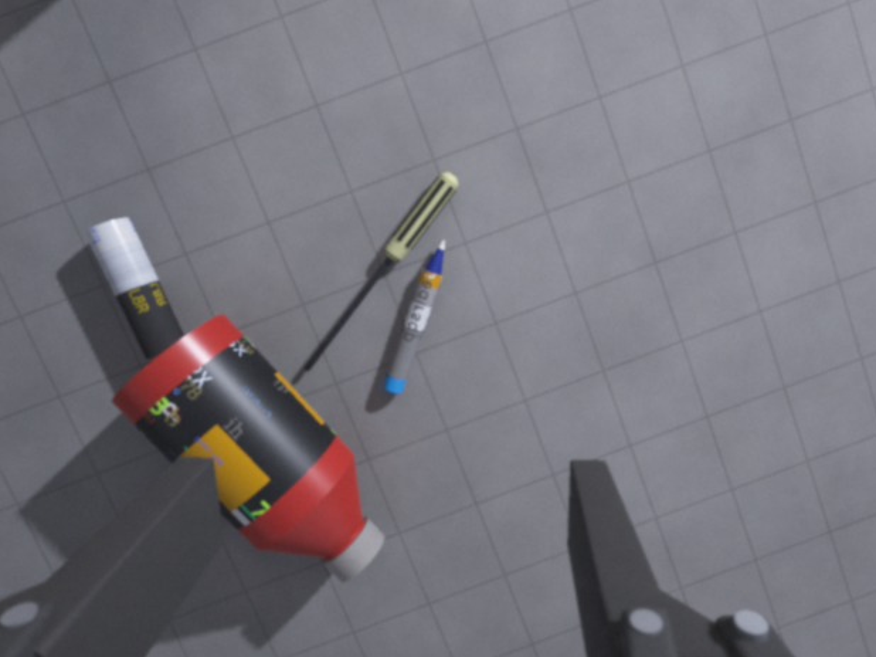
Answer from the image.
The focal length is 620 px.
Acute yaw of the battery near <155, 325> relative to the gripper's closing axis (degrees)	68
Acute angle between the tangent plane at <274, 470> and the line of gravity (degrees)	66
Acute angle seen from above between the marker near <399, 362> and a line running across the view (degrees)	71
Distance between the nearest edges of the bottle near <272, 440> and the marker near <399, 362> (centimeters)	3.4
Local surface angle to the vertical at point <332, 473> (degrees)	32
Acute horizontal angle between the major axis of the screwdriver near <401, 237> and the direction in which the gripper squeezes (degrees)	52
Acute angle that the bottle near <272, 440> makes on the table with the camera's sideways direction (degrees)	49
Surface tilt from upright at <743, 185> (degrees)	90
